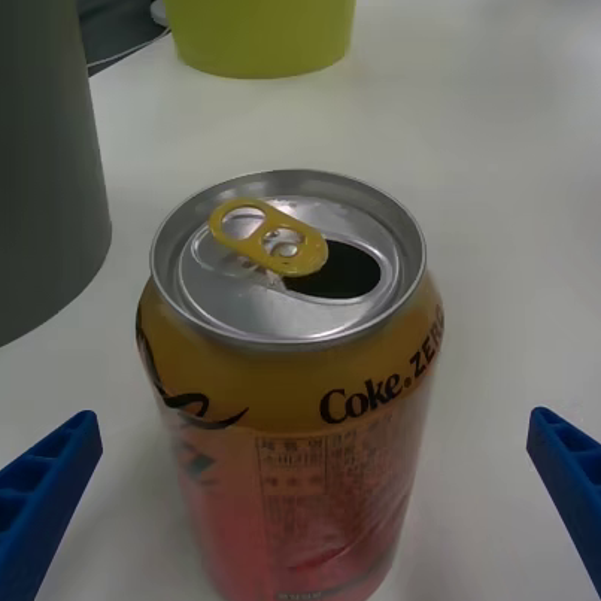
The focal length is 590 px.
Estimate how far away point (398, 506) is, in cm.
15.2
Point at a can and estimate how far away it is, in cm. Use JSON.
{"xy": [291, 361], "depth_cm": 10.2}
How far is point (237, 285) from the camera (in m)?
0.112
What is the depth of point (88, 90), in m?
0.269
